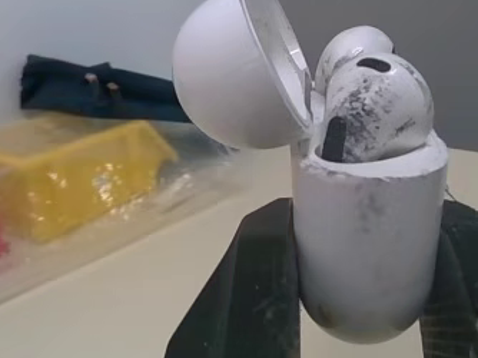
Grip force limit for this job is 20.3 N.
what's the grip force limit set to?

The grip force limit is 20.3 N.

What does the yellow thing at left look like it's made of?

It looks like it's made of plastic.

What's the camera depth reading for the lid at column 233, row 65? Report lengths in mm.

Approximately 69 mm.

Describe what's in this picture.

Black gripper fingers hold an open white earbud case with smudged earbuds in it, over a pale surface with a yellow item in clear wrapping and a dark blue item behind.

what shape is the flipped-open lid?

Rounded, like a dome

Ignore everything else; how wide is the lid at column 233, row 65? Report lengths in mm.

Approximately 18 mm.

